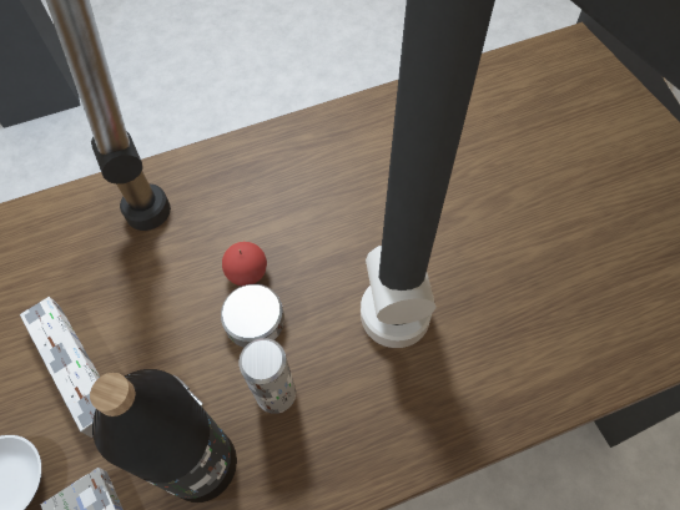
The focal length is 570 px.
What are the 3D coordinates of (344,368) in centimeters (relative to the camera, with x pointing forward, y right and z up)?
(76.5, 0.6, -15.2)

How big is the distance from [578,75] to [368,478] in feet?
2.568

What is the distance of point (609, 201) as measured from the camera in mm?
888

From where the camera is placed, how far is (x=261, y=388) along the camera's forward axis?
25.11 inches

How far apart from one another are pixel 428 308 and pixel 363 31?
202.2cm

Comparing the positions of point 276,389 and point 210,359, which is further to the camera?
point 210,359

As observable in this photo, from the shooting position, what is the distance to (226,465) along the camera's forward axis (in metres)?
0.656

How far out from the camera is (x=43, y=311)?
77.7cm

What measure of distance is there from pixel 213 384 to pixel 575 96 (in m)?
0.773

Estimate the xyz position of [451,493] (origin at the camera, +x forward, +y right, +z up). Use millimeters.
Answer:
(1522, 289, -624)

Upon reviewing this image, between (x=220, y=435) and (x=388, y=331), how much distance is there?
0.252m

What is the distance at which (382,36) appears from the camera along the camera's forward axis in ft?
7.910

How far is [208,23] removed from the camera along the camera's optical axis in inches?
97.97

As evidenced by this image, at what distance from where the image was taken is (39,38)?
195.4cm

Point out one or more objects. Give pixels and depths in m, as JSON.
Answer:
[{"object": "can", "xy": [252, 314], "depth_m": 0.768}, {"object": "bottle", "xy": [161, 434], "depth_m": 0.479}, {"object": "box", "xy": [64, 359], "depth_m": 0.741}]

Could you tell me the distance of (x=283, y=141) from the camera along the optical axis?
96.5 cm

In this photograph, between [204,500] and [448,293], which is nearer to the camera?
[204,500]
